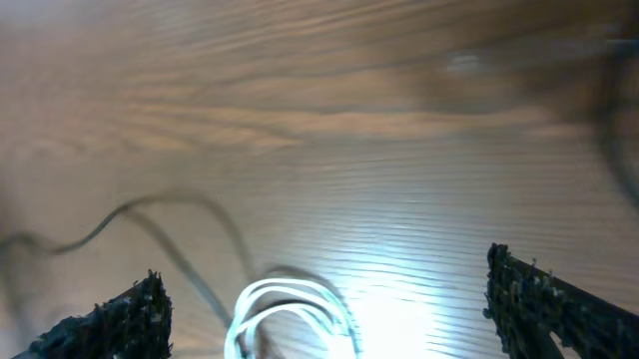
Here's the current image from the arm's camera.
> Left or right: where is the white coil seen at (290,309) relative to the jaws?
left
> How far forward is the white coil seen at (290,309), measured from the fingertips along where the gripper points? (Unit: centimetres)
11.2 cm
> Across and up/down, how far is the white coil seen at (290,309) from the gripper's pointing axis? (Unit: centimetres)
2.1 cm to the left and 12.4 cm down
